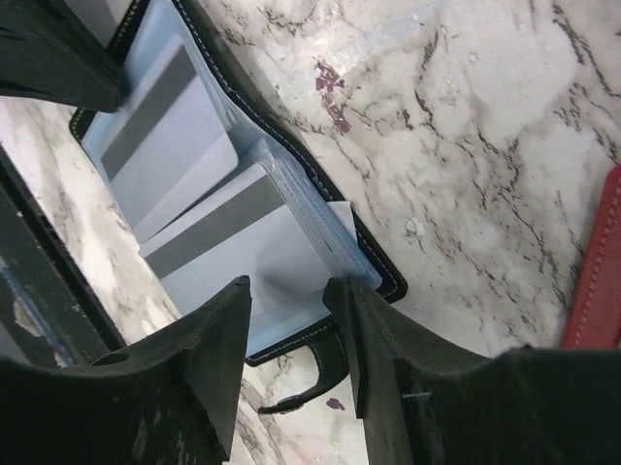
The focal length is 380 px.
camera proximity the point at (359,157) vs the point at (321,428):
point at (359,157)
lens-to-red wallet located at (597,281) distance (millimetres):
112
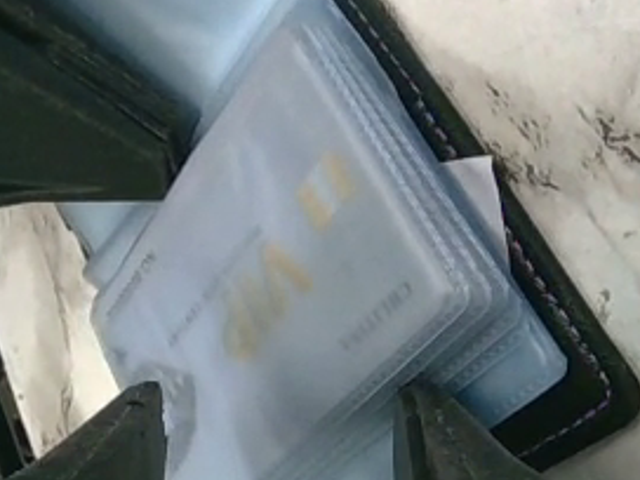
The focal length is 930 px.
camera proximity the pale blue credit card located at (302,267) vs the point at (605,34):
point at (605,34)
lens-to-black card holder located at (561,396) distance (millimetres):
136
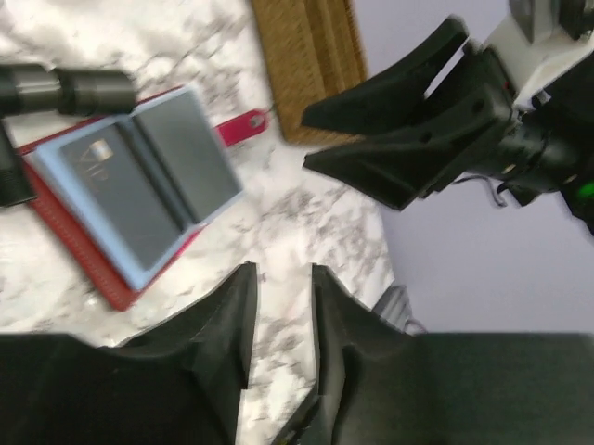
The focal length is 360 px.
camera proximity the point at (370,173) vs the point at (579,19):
point at (579,19)
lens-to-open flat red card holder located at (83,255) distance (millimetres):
199
